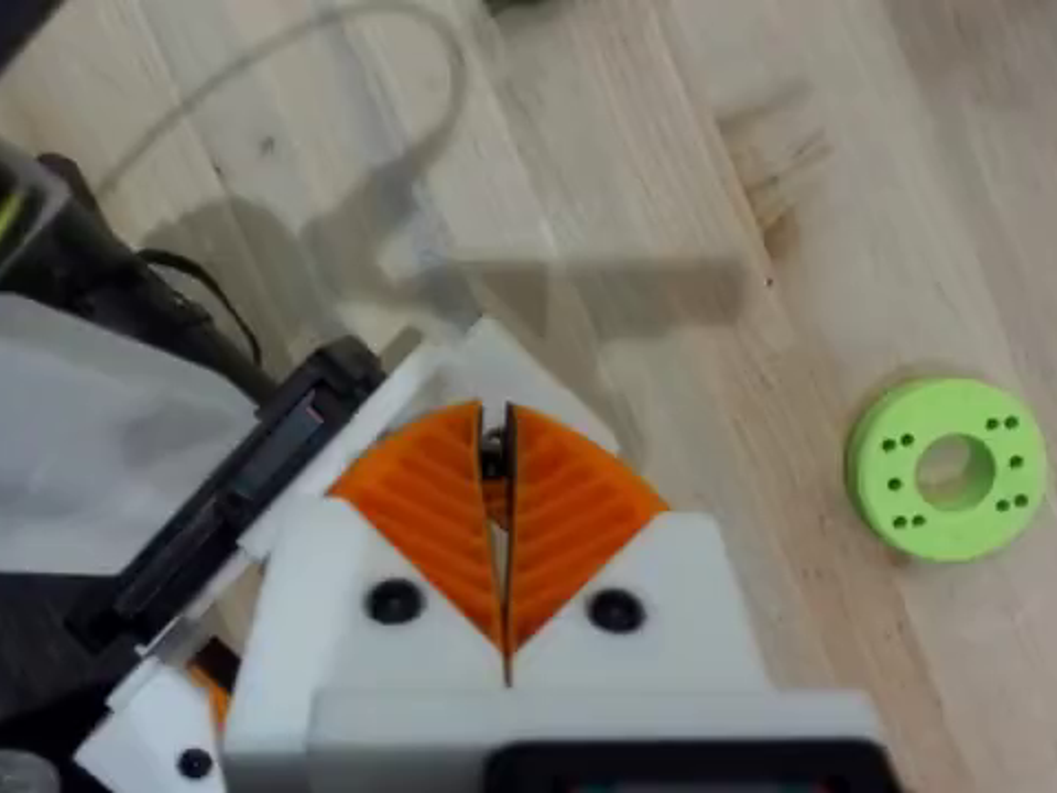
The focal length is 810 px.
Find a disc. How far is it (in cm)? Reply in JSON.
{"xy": [945, 465], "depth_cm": 39.7}
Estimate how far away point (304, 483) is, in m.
0.20
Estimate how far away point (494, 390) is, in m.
0.21
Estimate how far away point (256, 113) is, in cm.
38.2
